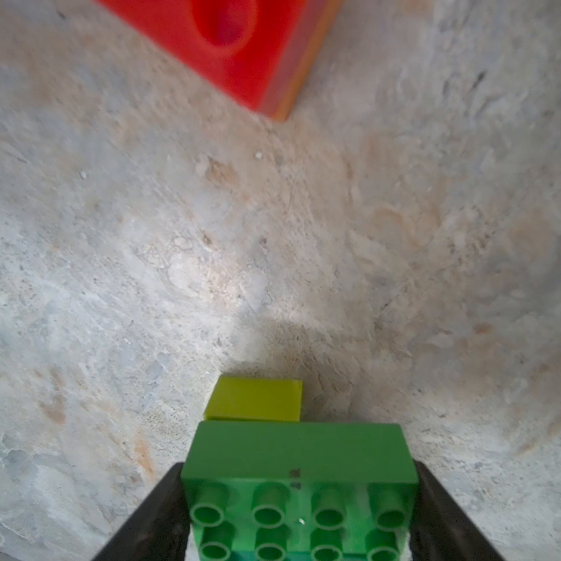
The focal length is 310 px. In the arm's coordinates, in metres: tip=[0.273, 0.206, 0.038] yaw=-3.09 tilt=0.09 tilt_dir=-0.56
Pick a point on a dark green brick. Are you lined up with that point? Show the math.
Dark green brick: pixel (298, 452)
Spot straight below the gripper: (293, 476)
Error right in the picture ≈ 0.001 m
Error up in the picture ≈ 0.016 m
Picture right, in the arm's axes = (cos(yaw), sin(yaw)) = (cos(-3.09), sin(-3.09)) = (-0.999, -0.052)
Picture up, in the arm's axes = (-sin(yaw), cos(yaw)) = (0.052, -0.999)
Move = error right × picture right + error up × picture up = 0.001 × (-0.999, -0.052) + 0.016 × (0.052, -0.999) = (0.000, -0.016) m
New position = tip + move = (0.273, 0.206) + (0.000, -0.016) = (0.273, 0.190) m
Length of the move = √(0.000² + (-0.016)²) = 0.016 m
Lined up (within 0.02 m)? 0.016 < 0.02, so yes
